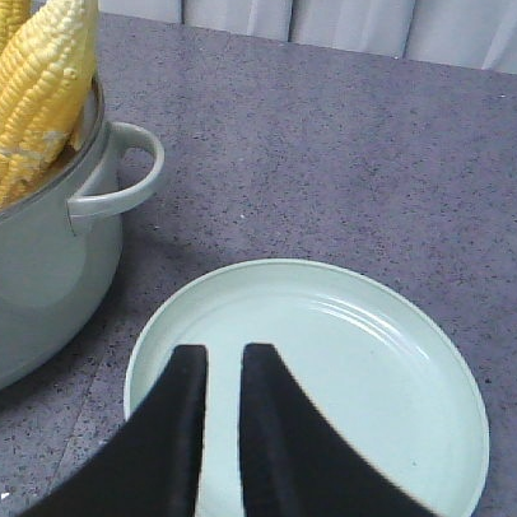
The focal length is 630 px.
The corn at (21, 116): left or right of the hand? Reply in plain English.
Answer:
With respect to the fingers, the corn at (21, 116) is located on the left.
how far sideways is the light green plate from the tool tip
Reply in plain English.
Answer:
Seen from the wrist camera, the light green plate is offset from the fingertips by 9.4 centimetres right.
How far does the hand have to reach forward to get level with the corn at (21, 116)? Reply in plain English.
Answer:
Projected onto the approach axis, the distance from the fingertips to the corn at (21, 116) comes to 19.0 centimetres.
